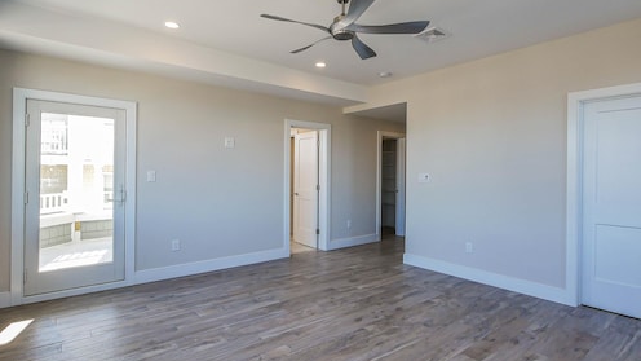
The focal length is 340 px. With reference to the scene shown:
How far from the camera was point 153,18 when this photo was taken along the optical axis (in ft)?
10.6

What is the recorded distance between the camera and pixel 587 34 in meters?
3.29

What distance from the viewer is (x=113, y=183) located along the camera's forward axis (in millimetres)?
3987

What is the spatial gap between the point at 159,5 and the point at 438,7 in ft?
7.79

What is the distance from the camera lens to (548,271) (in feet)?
11.8

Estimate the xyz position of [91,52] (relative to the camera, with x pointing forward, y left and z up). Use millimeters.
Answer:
(3395, 2212, 1242)

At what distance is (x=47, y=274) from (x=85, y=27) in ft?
8.19

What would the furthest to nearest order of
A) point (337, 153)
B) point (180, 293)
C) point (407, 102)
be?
point (337, 153) > point (407, 102) > point (180, 293)

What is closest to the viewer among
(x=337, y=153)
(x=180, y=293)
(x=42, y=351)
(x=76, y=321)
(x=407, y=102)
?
(x=42, y=351)

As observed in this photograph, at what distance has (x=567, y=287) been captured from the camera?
3.46 meters

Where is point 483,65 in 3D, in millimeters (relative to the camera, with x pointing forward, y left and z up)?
(4123, -2002, 1405)

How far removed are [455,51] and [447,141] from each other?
118 cm

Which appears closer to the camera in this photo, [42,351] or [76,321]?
[42,351]

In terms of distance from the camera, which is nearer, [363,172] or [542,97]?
[542,97]

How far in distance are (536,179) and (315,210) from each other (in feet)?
11.4

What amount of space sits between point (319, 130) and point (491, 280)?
3463 millimetres

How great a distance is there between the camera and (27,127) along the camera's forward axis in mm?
3502

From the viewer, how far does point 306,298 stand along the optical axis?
145 inches

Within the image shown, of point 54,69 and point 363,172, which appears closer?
point 54,69

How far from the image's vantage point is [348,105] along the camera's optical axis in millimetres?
5838

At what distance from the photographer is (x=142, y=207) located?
4171 mm

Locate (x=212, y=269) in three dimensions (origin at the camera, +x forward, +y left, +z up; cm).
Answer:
(468, 144, -119)

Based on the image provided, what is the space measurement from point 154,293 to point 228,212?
1379 mm
